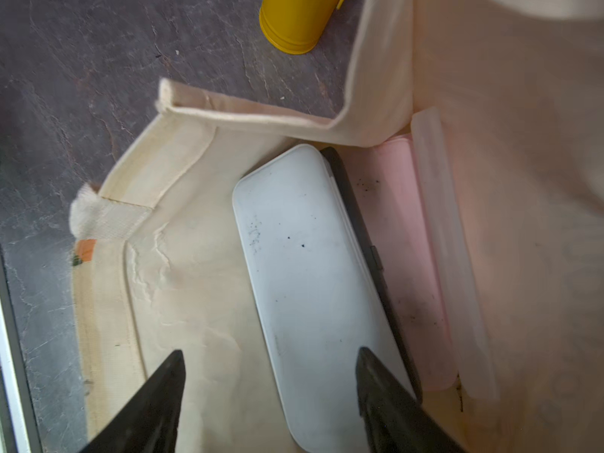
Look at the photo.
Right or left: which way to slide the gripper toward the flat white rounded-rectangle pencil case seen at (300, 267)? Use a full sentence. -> With respect to the fingers, the flat white rounded-rectangle pencil case seen at (300, 267) is located on the right.
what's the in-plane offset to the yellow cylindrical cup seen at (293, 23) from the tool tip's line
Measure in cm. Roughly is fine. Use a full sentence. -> To line the gripper up with the yellow cylindrical cup seen at (293, 23), it should move 3 cm to the right and 15 cm up.
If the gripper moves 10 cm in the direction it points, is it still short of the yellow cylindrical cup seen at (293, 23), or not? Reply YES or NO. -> YES
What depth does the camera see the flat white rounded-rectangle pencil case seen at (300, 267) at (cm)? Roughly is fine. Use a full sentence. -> The range from the camera to the flat white rounded-rectangle pencil case seen at (300, 267) is 18 cm.
